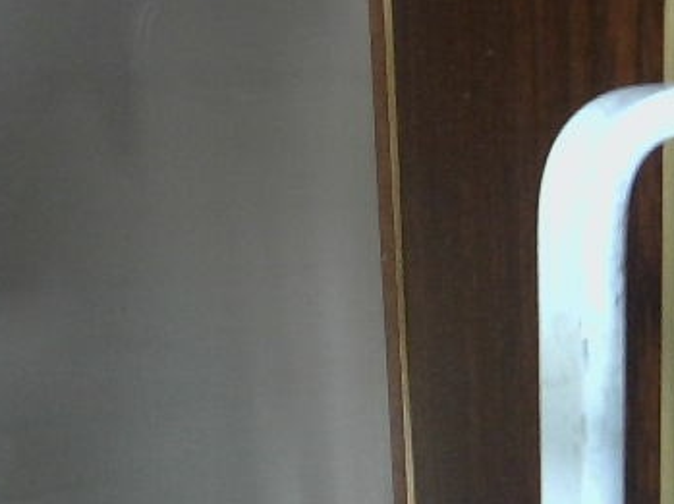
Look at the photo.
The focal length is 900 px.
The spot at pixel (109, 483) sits 27.3 centimeters from the camera.
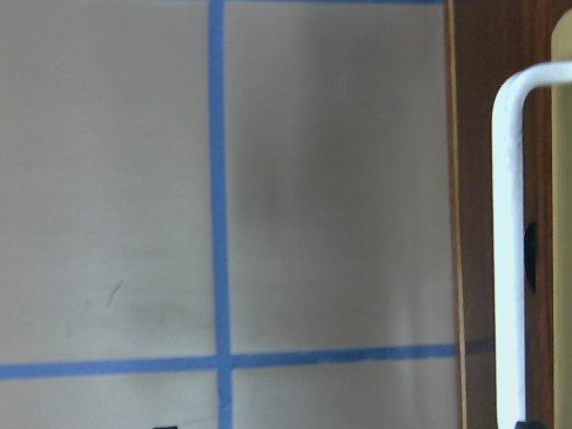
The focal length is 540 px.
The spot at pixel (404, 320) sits 38.0 centimeters from the camera.
